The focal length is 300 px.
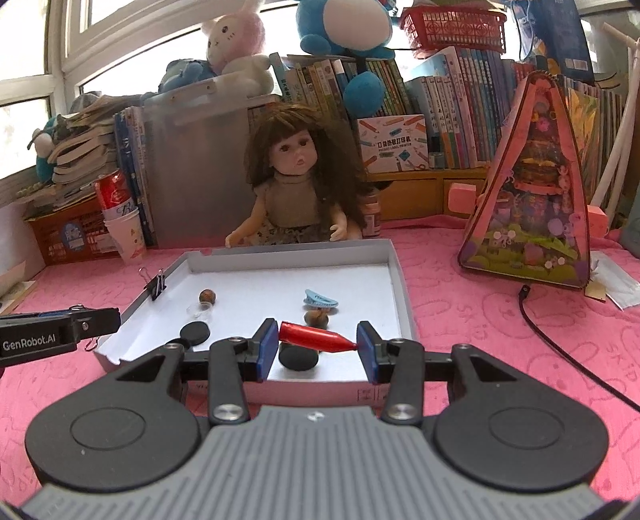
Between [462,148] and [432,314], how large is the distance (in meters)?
0.34

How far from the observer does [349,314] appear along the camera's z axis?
305mm

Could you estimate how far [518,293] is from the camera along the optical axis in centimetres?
28.4

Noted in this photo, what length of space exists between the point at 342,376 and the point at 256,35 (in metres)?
0.61

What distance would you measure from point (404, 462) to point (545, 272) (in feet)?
1.18

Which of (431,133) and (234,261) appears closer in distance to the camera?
(234,261)

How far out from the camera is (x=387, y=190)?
49.2 centimetres

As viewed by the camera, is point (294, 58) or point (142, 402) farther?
point (294, 58)

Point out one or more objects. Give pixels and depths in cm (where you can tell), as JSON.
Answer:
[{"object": "black cable", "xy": [554, 345]}, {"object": "pink table", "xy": [480, 320], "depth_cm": 26.5}]

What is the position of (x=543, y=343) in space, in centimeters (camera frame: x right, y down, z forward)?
(21.5, 8.4, 21.4)

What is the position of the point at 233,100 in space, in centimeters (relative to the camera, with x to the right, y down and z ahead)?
(-15.0, -27.7, 46.9)

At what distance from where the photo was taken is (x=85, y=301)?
0.39 m

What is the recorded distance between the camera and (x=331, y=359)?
0.25m

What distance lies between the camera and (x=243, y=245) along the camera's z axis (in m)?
0.44

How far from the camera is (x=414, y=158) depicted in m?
0.47

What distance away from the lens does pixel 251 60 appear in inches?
19.12

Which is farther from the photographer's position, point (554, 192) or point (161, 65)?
point (161, 65)

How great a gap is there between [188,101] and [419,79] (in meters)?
0.42
